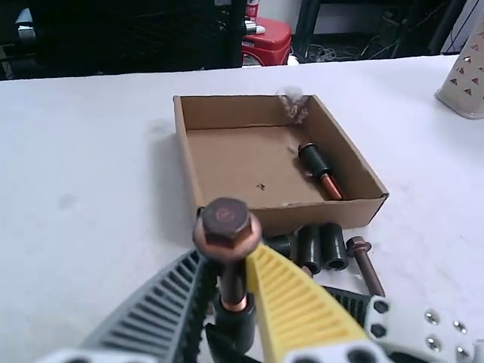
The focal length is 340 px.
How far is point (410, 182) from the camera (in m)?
0.371
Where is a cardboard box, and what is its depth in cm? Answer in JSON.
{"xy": [239, 140], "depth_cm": 39.1}
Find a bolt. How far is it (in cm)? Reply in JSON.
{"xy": [358, 247], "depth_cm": 28.3}
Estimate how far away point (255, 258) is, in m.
0.114
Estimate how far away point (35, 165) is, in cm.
31.3
